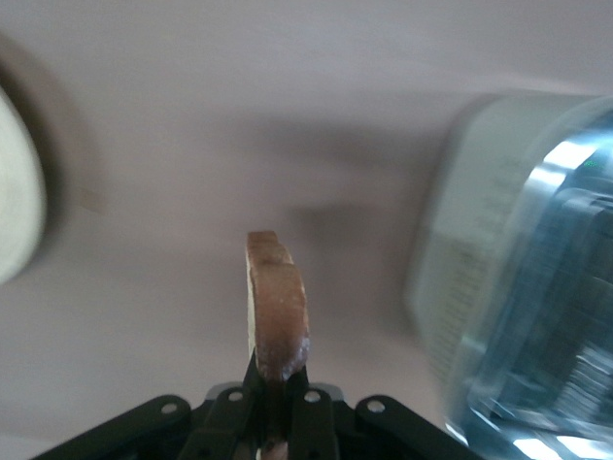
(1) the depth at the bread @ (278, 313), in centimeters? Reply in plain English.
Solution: From the lens, the bread @ (278, 313) is about 13.4 centimeters away.
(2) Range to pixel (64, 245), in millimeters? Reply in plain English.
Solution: The depth of pixel (64, 245) is 444 millimeters.
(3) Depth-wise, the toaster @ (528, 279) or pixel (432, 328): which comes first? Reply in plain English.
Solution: Between the toaster @ (528, 279) and pixel (432, 328), the one closer to the camera is the toaster @ (528, 279).
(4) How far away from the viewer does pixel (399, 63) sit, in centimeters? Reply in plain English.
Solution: The estimated depth of pixel (399, 63) from the camera is 33.6 centimeters.
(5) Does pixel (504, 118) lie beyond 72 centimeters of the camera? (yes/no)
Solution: no
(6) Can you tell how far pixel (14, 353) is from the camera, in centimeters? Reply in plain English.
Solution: In this image, the depth of pixel (14, 353) is roughly 51.5 centimeters.
